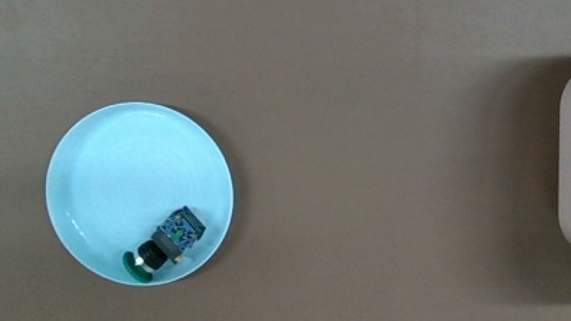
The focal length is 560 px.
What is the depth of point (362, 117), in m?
0.56
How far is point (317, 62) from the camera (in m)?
0.55
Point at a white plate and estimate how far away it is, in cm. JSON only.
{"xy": [136, 161], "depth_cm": 56.2}
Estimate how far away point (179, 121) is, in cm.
55.1
